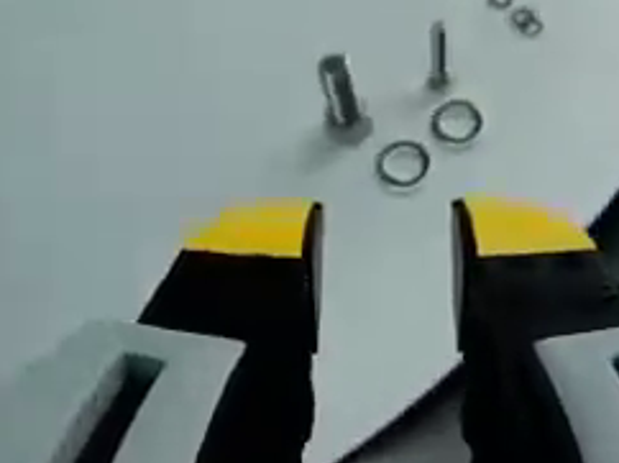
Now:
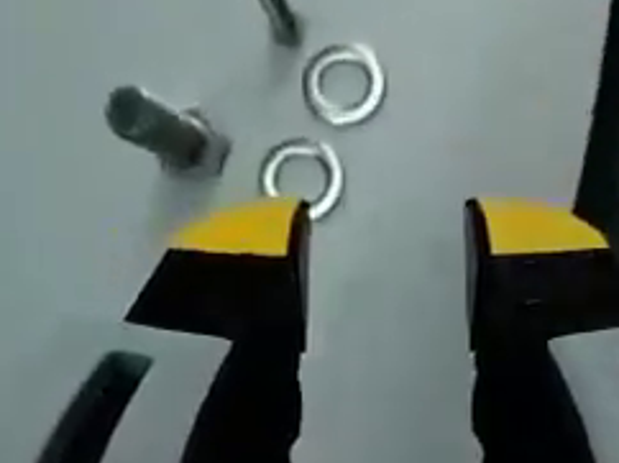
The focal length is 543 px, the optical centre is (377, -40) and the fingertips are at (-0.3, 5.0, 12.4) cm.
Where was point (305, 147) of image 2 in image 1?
[415, 149]
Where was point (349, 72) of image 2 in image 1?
[466, 118]
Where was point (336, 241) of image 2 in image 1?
[412, 213]
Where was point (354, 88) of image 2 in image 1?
[465, 128]
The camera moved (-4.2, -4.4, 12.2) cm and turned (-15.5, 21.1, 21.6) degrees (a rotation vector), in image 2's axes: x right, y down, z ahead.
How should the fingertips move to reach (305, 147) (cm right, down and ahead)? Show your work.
In image 1: (415, 149)
Lens distortion: small
Corrected for the turn = (415, 149) rotated by (15.5, -21.1, -21.6) degrees = (256, 10)
Shift in y = 10 - 147 = -137 px
Pixels from centre = 10 - (-40) = 50 px
Depth = (focal length * move down - pixels from centre * move ahead) / shift = (543 * (-4.4) - 50 * 12.2) / (-137) = (-2389.2 - 610) / (-137) = -2999.2 / (-137) = 21.9 cm
Right of the camera: about -3.1 cm
Down from the camera: about 7.9 cm
From the fingertips = (right, down, depth) - fingertips = (-3.1, 7.9, 21.9) - (-0.3, 5.0, 12.4) = (-2.8, 2.9, 9.5) cm
Between the fingers? no
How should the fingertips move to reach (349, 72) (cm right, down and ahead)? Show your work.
In image 1: (466, 118)
Lens distortion: small
Corrected for the turn = (466, 118) rotated by (15.5, -21.1, -21.6) degrees = (291, -36)
Shift in y = -36 - 72 = -108 px
Pixels from centre = -36 - (-40) = 4 px
Depth = (focal length * move down - pixels from centre * move ahead) / shift = (543 * (-4.4) - 4 * 12.2) / (-108) = (-2389.2 - 48.8) / (-108) = -2438 / (-108) = 22.6 cm
Right of the camera = (x - centre x) * depth / focal length = (349 - 377) * 22.6 / 543 = -1.2 cm
Down from the camera = (y - centre y) * depth / focal length = (72 - (-40)) * 22.6 / 543 = 4.7 cm
From the fingertips = (right, down, depth) - fingertips = (-1.2, 4.7, 22.6) - (-0.3, 5.0, 12.4) = (-0.9, -0.3, 10.2) cm
Between the fingers? no
